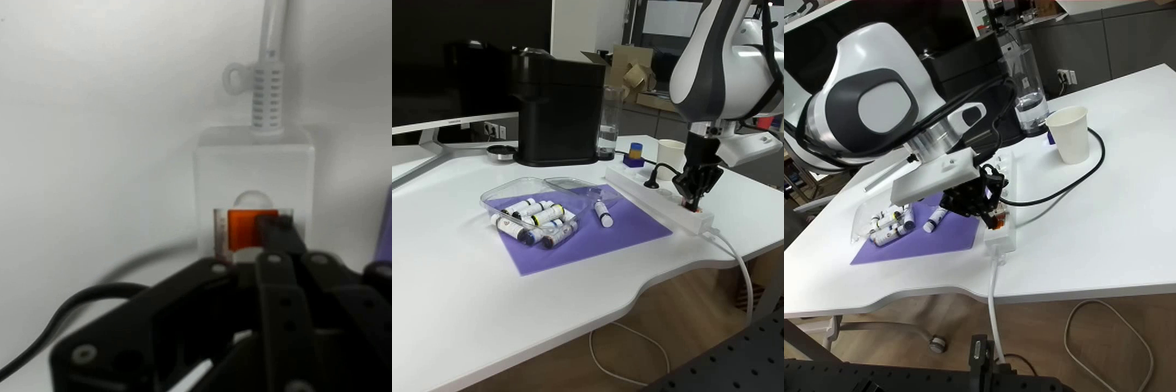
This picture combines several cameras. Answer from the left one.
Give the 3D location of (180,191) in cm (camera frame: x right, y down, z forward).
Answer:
(-0.8, -0.2, 21.0)

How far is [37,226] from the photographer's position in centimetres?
23.0

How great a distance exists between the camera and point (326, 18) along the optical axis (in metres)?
0.172

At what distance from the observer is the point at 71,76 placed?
0.642 ft

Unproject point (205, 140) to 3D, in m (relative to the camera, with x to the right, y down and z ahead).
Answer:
(0.004, -0.024, 0.173)

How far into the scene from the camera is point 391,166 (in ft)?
0.629

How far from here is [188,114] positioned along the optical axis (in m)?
0.195

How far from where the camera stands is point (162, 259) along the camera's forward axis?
8.94 inches

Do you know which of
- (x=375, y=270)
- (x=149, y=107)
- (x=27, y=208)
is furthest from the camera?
(x=27, y=208)

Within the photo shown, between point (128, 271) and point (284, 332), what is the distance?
0.521 ft

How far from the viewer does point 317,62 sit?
0.179 meters

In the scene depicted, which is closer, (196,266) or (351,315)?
(351,315)

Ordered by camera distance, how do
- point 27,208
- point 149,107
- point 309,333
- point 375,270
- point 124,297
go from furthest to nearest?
point 27,208
point 149,107
point 124,297
point 375,270
point 309,333

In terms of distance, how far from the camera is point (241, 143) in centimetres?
16.2

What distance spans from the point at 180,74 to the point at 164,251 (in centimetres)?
9.6

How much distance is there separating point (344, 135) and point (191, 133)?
0.073 meters

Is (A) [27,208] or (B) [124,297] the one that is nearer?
(B) [124,297]

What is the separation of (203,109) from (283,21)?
0.174 feet

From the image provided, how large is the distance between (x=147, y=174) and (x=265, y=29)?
0.298 feet

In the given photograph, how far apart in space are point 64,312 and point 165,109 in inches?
4.60

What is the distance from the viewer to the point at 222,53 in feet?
0.600

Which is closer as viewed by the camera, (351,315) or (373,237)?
(351,315)

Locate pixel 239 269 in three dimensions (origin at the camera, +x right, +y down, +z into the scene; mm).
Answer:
(14, 24, 130)
